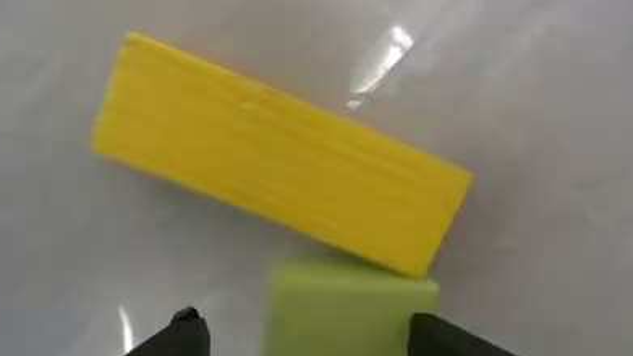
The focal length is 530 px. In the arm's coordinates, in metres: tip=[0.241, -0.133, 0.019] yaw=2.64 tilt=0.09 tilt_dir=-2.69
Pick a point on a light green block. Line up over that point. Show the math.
Light green block: at (339, 332)
Going straight down, the gripper lands at: (312, 333)
Error right in the picture ~ 0.005 m
Error up in the picture ~ 0.002 m
Picture right, in the arm's axes = (cos(yaw), sin(yaw)) = (cos(2.64), sin(2.64)) = (-0.877, 0.481)
Picture up, in the arm's axes = (-sin(yaw), cos(yaw)) = (-0.481, -0.877)
Move = error right * picture right + error up * picture up = 0.005 * (-0.877, 0.481) + 0.002 * (-0.481, -0.877) = (-0.005, 0.001) m
Target = tip + move = (0.241, -0.133) + (-0.005, 0.001) = (0.236, -0.132) m
Distance to move = sqrt((-0.005)**2 + 0.001**2) = 0.005 m
Lined up to begin with (within 0.02 m)? 0.005 < 0.02, so yes
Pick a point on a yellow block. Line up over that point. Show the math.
Yellow block: at (276, 151)
Going straight down, the gripper lands at: (312, 333)
Error right in the picture ~ -0.008 m
Error up in the picture ~ 0.037 m
Picture right, in the arm's axes = (cos(yaw), sin(yaw)) = (cos(2.64), sin(2.64)) = (-0.877, 0.481)
Picture up, in the arm's axes = (-sin(yaw), cos(yaw)) = (-0.481, -0.877)
Move = error right * picture right + error up * picture up = -0.008 * (-0.877, 0.481) + 0.037 * (-0.481, -0.877) = (-0.011, -0.036) m
Target = tip + move = (0.241, -0.133) + (-0.011, -0.036) = (0.230, -0.169) m
Distance to move = sqrt((-0.011)**2 + (-0.036)**2) = 0.038 m
Lined up to begin with (within 0.02 m)? 0.038 >= 0.02, so no
